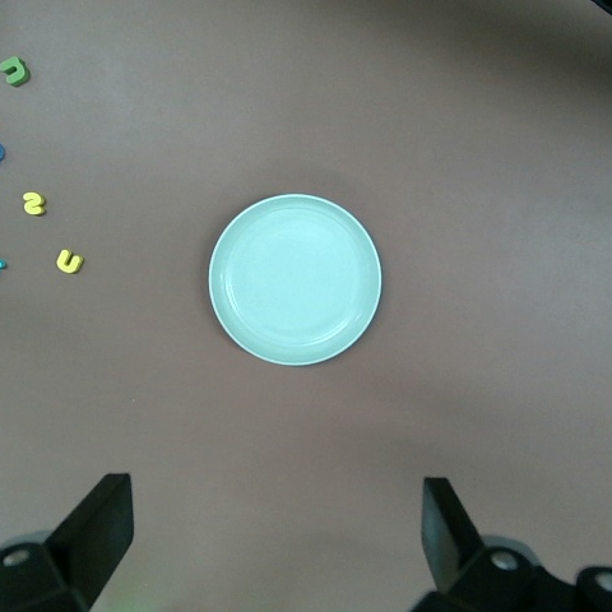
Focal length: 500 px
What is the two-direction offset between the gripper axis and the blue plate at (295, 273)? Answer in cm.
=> It's 0.8 cm left and 5.1 cm up in the gripper's frame.
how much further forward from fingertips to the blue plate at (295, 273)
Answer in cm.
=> Close to 43.3 cm.
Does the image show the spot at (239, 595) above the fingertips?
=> No.
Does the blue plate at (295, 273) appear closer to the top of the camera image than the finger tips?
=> Yes.
